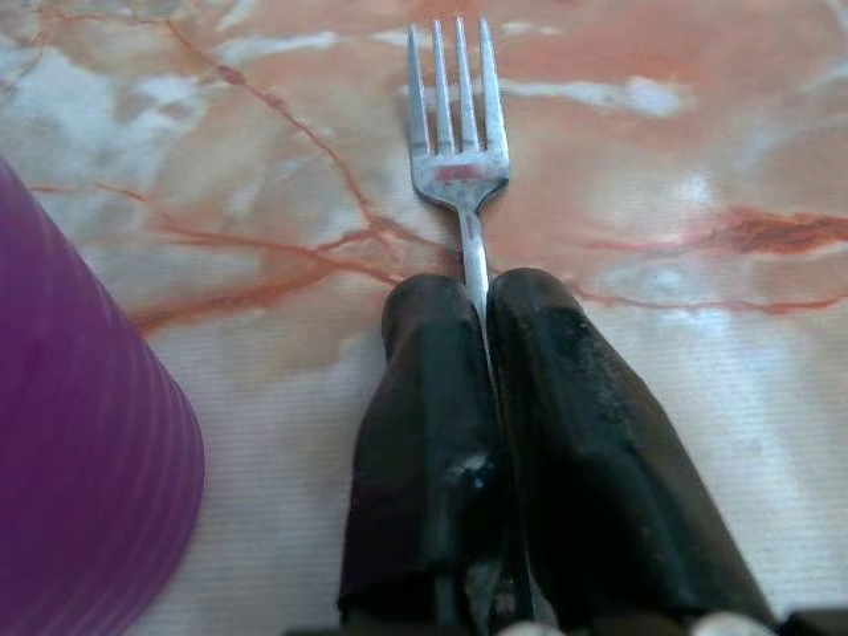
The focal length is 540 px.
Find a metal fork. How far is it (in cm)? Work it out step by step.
Pixel: (457, 179)
Endpoints: (413, 176), (508, 169)
Size in pixels = sqrt((508 - 413)**2 + (176 - 169)**2) = 95 px
Real size ~ 2.3 cm
Distance from the camera = focal length * real size / size in pixels = 540 * 2.3 / 95 = 13.1 cm
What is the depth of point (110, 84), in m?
0.158
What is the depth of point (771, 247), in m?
0.116
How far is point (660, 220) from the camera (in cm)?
12.1
